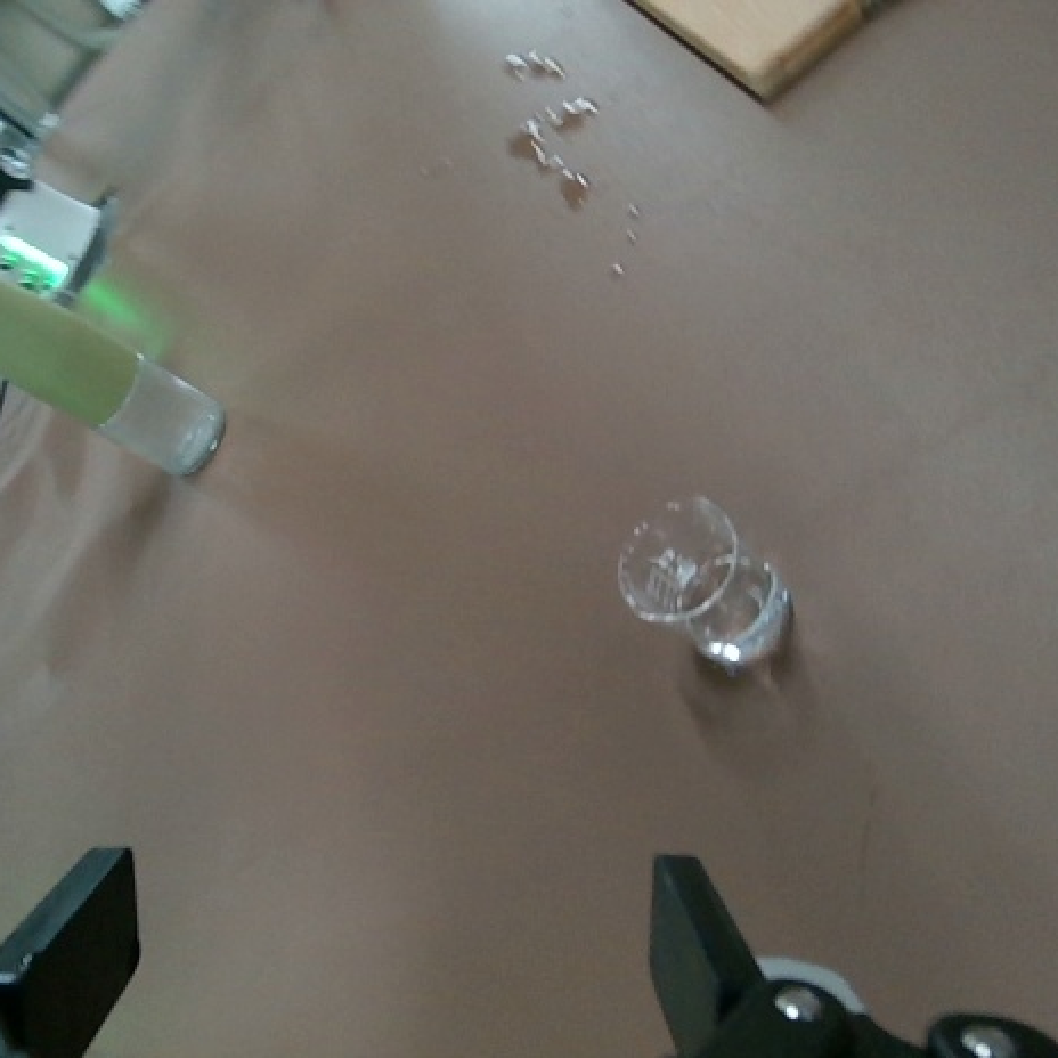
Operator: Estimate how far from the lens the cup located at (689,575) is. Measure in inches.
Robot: 15.1 inches
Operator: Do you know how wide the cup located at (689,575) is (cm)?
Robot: 4.8 centimetres
